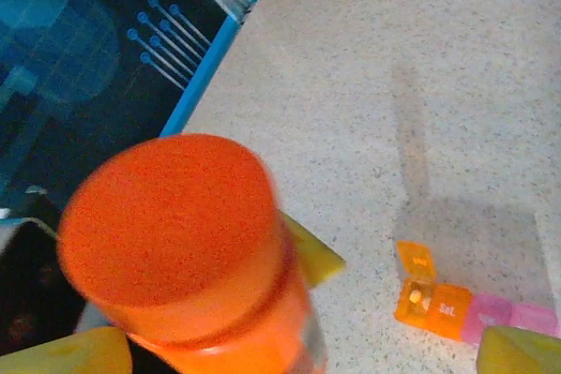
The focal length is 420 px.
Ignoring the half of the frame that the bottle at pixel (183, 254) is missing from, which half remains to look at, left or right?
left

Which half of the frame is the worse place to drop a tool that must not touch the bottle at pixel (183, 254), right or left?
left

